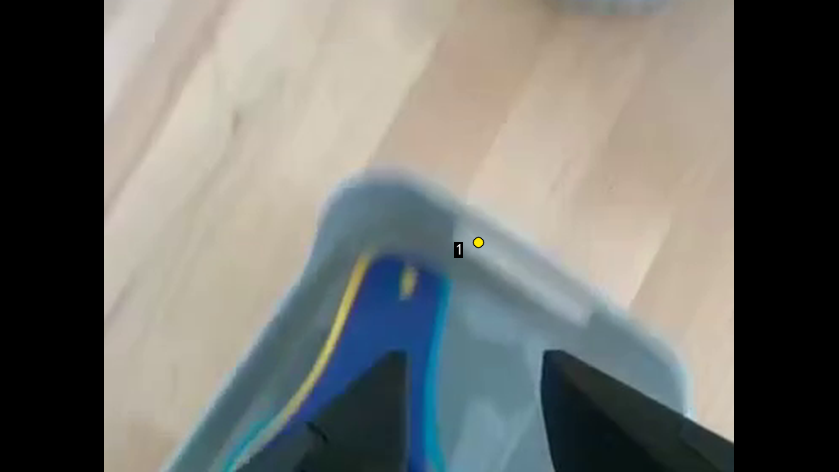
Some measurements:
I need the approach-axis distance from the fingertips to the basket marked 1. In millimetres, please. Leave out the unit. 87
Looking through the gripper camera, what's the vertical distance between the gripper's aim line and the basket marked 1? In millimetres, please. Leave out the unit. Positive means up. +6
